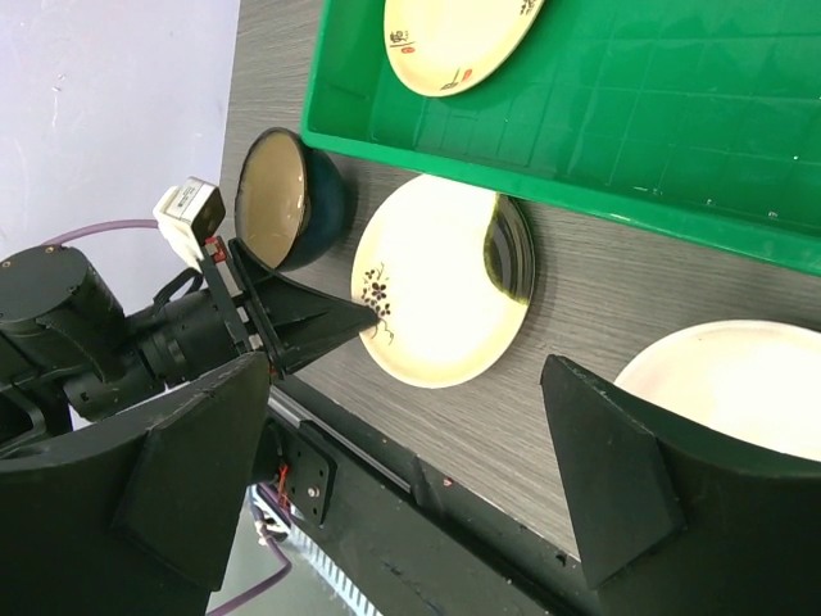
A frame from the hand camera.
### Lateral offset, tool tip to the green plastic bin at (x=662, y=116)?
0.133 meters right

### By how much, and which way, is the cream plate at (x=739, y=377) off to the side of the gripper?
0.148 meters right

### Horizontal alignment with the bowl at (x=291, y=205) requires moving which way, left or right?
left

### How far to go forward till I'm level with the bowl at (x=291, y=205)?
0.243 meters

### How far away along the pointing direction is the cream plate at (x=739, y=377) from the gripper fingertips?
0.037 meters

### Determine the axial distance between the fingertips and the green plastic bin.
0.163 meters

